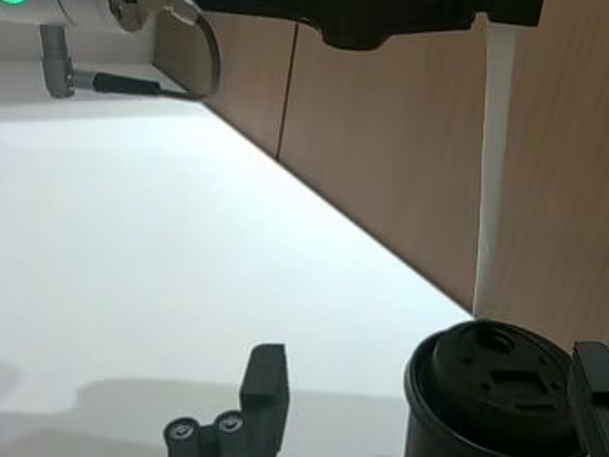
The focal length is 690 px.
- I want to know how far the point at (335, 412) is from the camera. Use a full sentence.
- Along the camera's viewing axis, the point at (335, 412) is 419 mm out.
- quick q: the cup at (498, 414) under 500 mm from the cam? Return a boolean.
- True
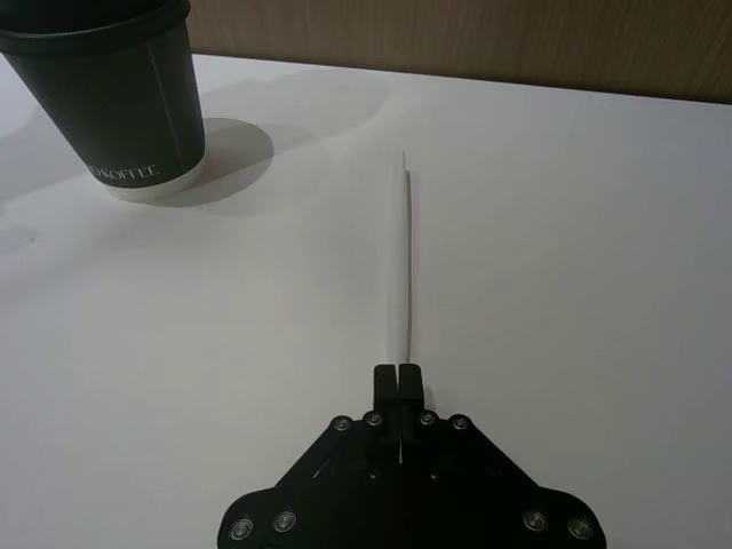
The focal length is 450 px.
- I want to know how far the point at (219, 447) is from the camera. Use a full sentence.
- Along the camera's viewing axis, the point at (219, 447) is 161 mm out.
- quick q: the point at (18, 414) under 400 mm from the cam? Return a boolean.
- True
